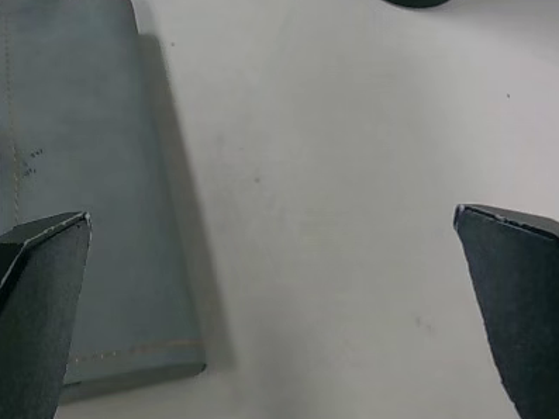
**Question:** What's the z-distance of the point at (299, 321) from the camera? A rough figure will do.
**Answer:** 16cm

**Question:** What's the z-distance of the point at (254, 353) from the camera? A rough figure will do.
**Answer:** 15cm

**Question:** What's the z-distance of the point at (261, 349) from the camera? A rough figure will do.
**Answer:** 15cm

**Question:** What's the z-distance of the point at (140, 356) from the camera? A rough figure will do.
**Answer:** 13cm

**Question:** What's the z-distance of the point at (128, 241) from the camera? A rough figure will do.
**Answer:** 15cm

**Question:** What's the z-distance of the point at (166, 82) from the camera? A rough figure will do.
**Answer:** 19cm

